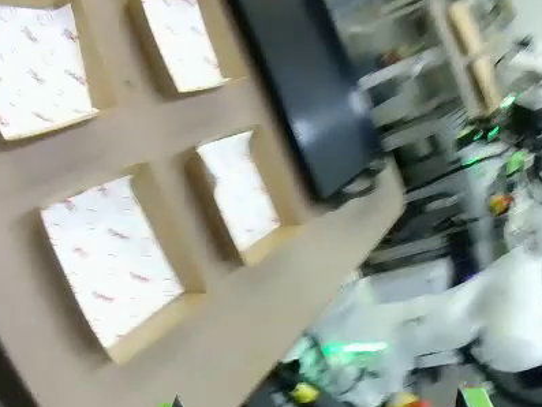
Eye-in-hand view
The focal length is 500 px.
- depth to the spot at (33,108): 0.402 meters
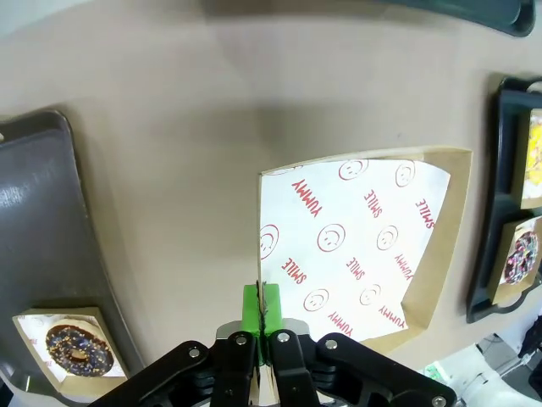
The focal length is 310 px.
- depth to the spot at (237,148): 0.288 meters
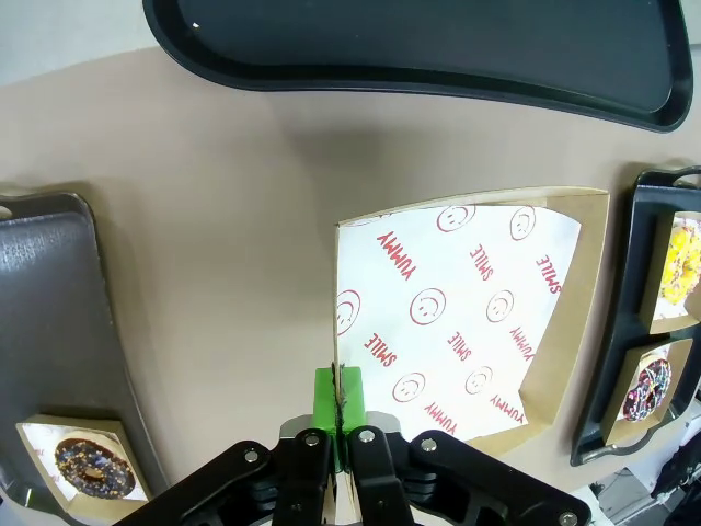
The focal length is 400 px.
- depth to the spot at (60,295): 0.283 meters
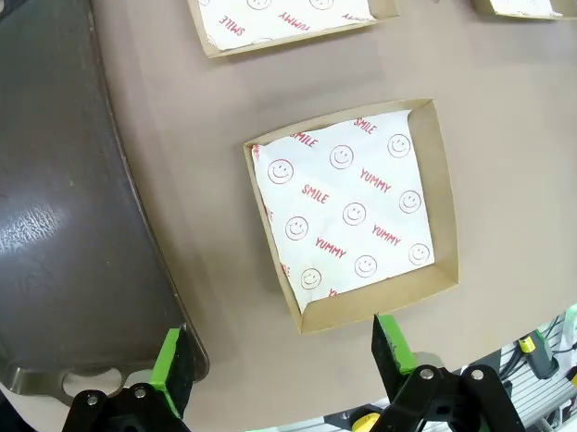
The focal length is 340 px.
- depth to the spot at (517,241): 0.265 meters
